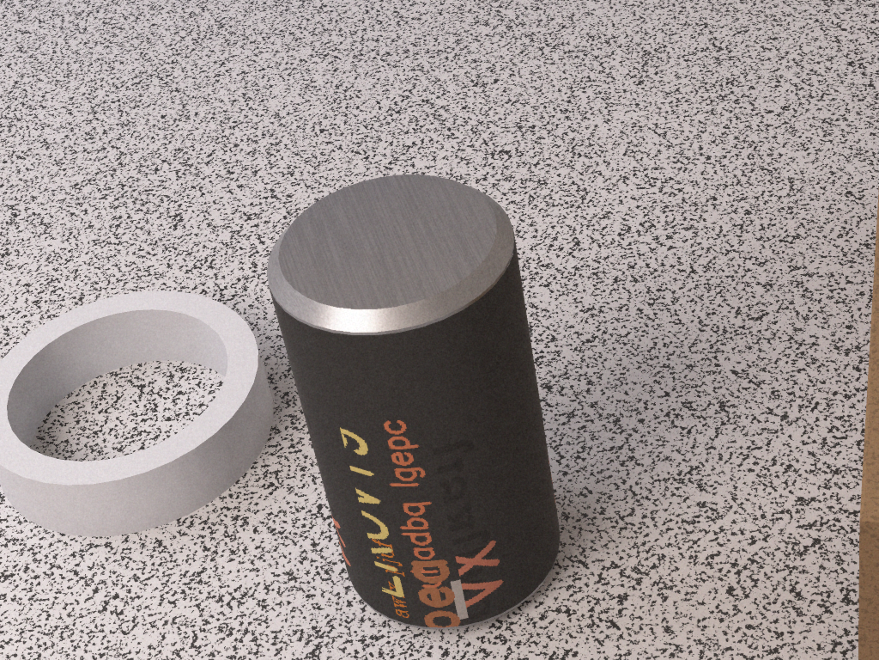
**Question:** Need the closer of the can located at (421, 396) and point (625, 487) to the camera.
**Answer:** the can located at (421, 396)

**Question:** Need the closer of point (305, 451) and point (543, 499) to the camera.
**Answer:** point (543, 499)

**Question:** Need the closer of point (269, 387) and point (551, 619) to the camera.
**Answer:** point (551, 619)

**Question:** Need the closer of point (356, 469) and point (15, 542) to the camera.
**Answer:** point (356, 469)

